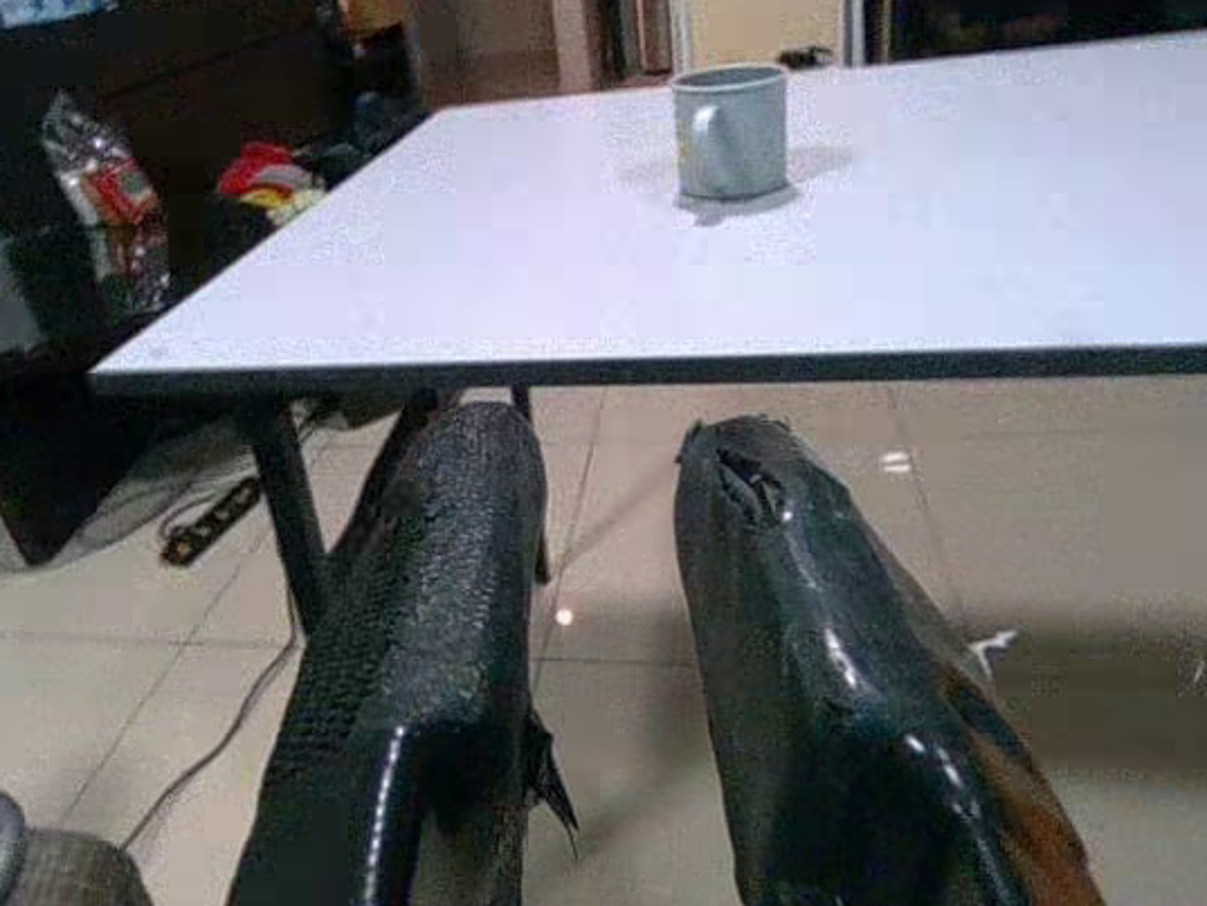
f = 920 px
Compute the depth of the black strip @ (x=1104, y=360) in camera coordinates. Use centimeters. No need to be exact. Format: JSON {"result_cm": 41}
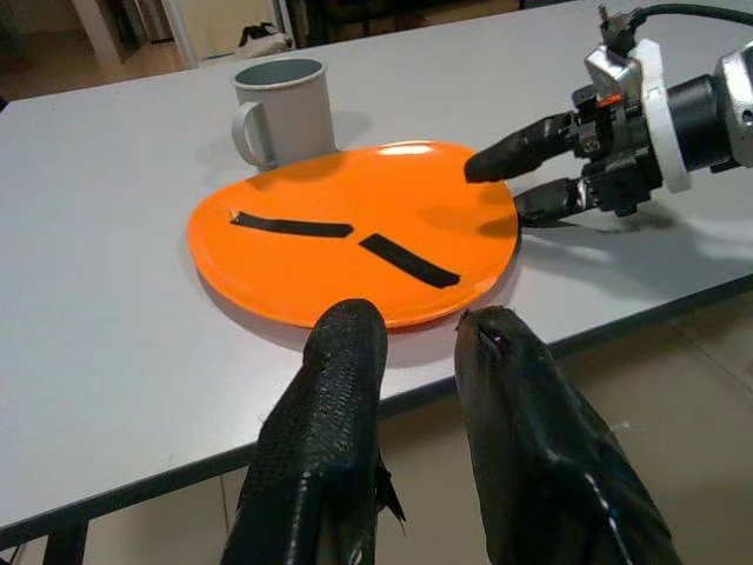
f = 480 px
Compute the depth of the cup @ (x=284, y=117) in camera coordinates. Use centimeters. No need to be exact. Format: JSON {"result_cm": 39}
